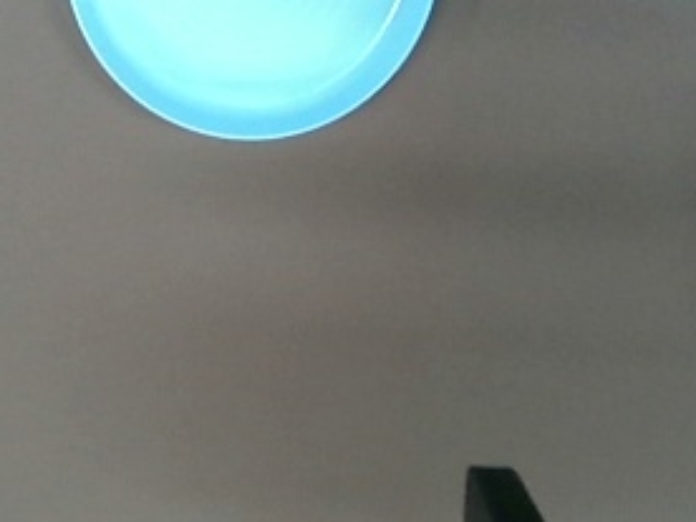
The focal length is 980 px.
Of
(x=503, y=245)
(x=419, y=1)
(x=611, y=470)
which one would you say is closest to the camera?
(x=419, y=1)

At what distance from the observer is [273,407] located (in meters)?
0.57

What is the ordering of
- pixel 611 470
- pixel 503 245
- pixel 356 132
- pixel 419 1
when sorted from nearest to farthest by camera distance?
1. pixel 419 1
2. pixel 356 132
3. pixel 503 245
4. pixel 611 470

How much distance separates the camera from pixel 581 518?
62.4 cm

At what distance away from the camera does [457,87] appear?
1.706 feet

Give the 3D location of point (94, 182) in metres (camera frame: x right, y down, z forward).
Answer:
(-0.136, -0.042, 0.514)

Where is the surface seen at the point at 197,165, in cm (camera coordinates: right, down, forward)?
(-8.1, -5.1, 51.7)

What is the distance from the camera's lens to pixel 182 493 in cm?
58.7

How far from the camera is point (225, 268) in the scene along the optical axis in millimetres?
540

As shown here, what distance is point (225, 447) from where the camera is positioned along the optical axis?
1.900ft

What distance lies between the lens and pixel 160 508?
588 mm

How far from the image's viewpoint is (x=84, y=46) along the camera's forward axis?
488 millimetres

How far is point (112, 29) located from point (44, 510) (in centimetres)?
29.0

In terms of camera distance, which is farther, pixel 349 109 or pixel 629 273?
pixel 629 273

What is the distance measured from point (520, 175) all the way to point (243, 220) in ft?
0.50

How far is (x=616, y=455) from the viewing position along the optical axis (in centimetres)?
61.1

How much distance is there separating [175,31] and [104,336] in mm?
177

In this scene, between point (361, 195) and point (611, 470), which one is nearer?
point (361, 195)

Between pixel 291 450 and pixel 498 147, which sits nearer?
pixel 498 147

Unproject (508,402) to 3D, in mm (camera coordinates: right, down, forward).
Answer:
(90, 80, 590)

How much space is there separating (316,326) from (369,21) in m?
0.17

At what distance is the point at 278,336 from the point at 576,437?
0.614ft

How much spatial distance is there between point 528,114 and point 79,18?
0.24 metres
